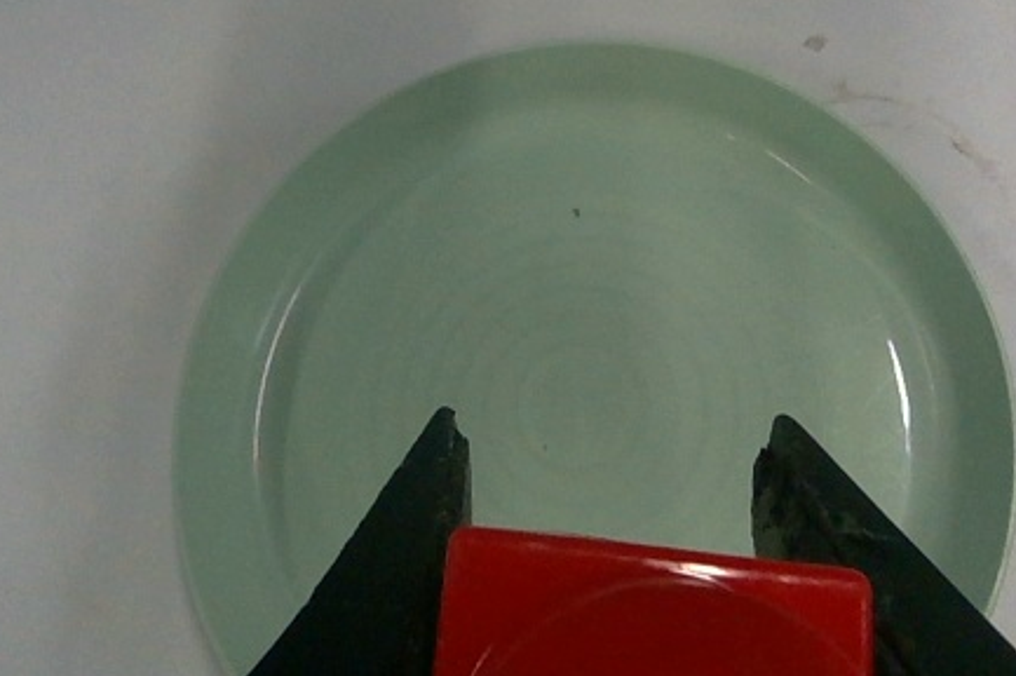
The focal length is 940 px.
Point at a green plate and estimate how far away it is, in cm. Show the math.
Pixel: (592, 282)
Edges: (180, 382), (986, 306)
Size in pixels = sqrt((986 - 180)^2 + (382 - 306)^2) = 810 px
True size ≈ 19.8 cm
Depth = focal length * true size / size in pixels = 940 * 19.8 / 810 = 23.0 cm
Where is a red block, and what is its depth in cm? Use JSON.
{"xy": [651, 658], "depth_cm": 6.2}
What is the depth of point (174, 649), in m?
0.213
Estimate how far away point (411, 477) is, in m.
0.087
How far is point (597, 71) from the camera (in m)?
0.257
